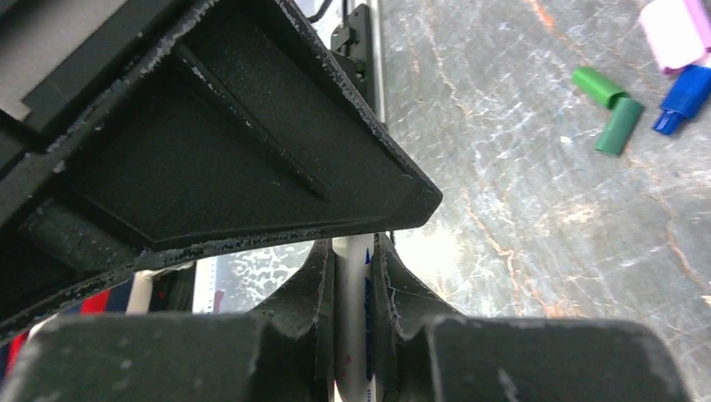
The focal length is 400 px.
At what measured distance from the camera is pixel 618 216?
0.211 meters

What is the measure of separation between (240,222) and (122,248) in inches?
1.00

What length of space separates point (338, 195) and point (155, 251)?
0.045 metres

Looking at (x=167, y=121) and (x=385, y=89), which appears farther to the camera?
(x=385, y=89)

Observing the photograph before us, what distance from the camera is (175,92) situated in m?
0.082

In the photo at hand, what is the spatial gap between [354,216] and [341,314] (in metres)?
0.030

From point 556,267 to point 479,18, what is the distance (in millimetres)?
203

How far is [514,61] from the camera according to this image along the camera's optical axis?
27.9 cm

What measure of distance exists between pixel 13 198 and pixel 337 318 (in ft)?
0.264

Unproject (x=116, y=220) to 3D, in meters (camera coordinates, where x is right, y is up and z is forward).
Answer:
(-0.048, -0.004, 0.080)

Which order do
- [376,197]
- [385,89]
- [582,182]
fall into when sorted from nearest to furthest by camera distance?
[376,197]
[582,182]
[385,89]

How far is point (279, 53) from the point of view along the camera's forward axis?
91 mm

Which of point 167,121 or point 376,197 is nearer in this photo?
point 167,121

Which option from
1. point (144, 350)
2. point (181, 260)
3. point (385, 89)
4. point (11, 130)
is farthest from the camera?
point (385, 89)

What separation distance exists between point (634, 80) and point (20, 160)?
26.4 cm

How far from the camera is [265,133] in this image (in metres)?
0.089

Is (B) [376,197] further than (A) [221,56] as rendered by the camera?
Yes

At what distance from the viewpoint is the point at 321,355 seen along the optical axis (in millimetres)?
70

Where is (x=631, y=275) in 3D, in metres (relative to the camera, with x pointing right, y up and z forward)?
(0.144, -0.039, 0.201)

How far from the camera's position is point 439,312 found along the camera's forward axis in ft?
0.257

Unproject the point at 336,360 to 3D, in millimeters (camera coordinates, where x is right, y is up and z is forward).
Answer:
(-5, -46, 115)

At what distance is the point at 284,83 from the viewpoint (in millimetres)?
92

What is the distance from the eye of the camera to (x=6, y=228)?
67 mm
